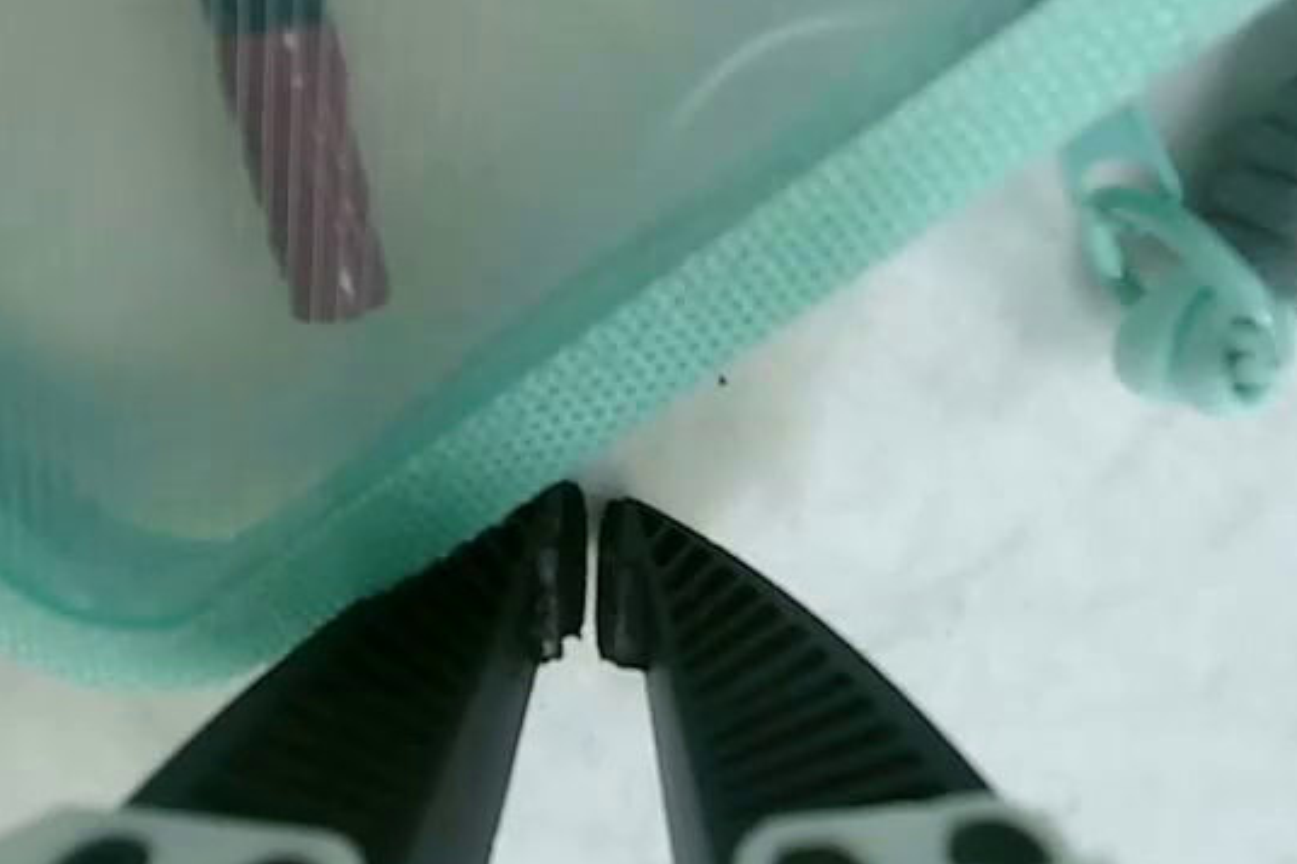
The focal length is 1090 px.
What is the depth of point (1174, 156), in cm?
12.0
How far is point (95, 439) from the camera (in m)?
0.12
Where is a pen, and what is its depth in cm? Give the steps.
Position in the image: (264, 30)
Opposite edges: (218, 48), (330, 19)
Apparent size = sqrt((330 - 218)**2 + (48 - 19)**2) = 116 px
Real size ~ 1.0 cm
Distance = focal length * real size / apparent size = 1090 * 1.0 / 116 = 9.4 cm
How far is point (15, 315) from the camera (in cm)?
11.7
